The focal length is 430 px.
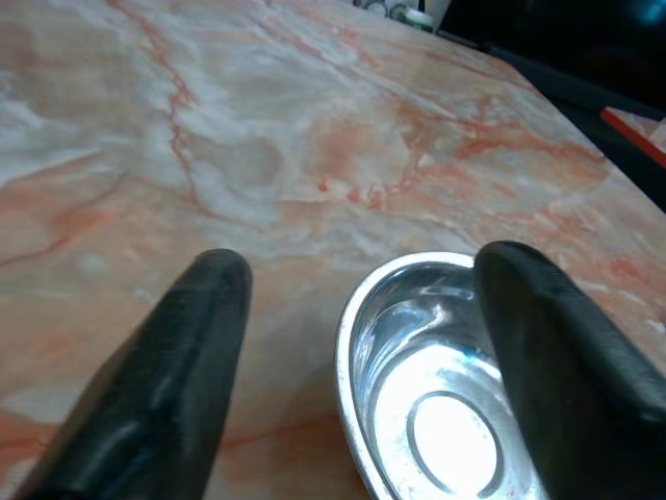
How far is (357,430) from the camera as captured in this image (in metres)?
0.13

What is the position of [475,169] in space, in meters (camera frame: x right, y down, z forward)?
(0.137, -0.080, 0.414)

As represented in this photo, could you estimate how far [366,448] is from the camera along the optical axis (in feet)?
0.40

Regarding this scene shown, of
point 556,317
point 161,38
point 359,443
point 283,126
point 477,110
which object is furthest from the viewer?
point 477,110

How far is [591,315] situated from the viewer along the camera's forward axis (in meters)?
0.07

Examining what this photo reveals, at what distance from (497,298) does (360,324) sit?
0.268 feet

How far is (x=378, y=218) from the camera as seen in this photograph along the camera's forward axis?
0.30m

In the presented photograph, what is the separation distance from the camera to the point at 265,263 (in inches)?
9.15

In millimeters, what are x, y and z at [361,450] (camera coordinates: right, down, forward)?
(7, 58, 122)

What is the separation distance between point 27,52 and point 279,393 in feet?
1.03

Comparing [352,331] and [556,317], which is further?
[352,331]

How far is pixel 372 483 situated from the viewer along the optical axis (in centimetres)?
11.7

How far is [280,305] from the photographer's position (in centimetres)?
21.4

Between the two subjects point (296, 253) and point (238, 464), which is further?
point (296, 253)

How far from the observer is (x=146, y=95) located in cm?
31.5

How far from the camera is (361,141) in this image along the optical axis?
0.38 m

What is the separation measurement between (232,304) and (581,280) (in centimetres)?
32.6

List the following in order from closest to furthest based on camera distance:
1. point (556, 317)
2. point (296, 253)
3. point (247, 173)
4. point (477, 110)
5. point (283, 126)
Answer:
1. point (556, 317)
2. point (296, 253)
3. point (247, 173)
4. point (283, 126)
5. point (477, 110)

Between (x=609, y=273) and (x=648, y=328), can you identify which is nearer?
(x=648, y=328)

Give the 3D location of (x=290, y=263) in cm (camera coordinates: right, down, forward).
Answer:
(-2.6, 0.7, 23.9)

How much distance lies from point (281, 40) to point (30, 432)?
48.1 cm

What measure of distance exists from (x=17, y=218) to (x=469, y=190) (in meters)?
0.33

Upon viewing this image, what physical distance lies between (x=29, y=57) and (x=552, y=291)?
37.5 centimetres
